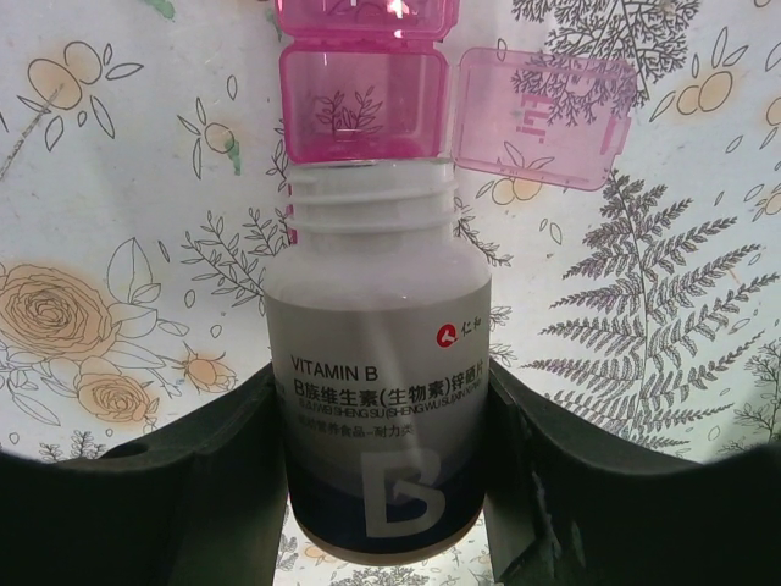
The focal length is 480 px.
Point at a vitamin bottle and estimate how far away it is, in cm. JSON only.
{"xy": [378, 298], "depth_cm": 8.6}
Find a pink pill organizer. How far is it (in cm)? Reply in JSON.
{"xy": [538, 116], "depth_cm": 14.0}
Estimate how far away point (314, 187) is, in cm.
8.9
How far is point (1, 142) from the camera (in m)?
0.13
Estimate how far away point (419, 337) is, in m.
0.09
